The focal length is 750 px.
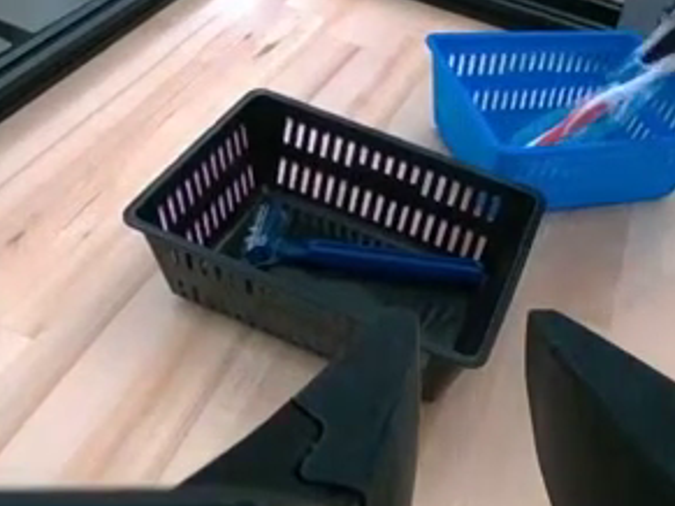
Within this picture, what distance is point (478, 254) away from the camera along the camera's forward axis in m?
0.372

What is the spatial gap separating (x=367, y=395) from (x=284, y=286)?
220 mm

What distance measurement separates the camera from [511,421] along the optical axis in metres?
0.319

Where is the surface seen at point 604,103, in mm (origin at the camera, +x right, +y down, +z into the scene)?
(152, -85, 411)

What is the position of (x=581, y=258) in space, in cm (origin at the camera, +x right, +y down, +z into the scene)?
(13.1, 0.3, 39.4)

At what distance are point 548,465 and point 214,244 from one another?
11.34 inches

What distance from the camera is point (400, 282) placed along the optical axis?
14.47 inches

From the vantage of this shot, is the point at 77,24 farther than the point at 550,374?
Yes

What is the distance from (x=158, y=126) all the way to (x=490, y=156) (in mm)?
188

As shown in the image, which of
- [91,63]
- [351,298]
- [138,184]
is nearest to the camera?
[351,298]

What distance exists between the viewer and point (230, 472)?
0.213ft

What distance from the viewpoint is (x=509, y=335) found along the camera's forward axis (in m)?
0.352

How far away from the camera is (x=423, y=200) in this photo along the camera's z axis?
370mm

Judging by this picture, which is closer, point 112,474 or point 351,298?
point 112,474

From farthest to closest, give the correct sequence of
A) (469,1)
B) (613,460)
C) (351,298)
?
(469,1)
(351,298)
(613,460)

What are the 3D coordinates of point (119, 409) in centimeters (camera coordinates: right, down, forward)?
(-8.4, 6.1, 30.5)

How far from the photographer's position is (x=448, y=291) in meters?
0.365

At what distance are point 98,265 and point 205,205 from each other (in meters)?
0.055

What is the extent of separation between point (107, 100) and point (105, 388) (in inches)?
7.82

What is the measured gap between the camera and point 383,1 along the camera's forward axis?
57.3 centimetres

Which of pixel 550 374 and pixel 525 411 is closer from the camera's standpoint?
pixel 550 374

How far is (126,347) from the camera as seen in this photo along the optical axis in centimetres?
32.6

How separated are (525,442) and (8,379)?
20.9cm
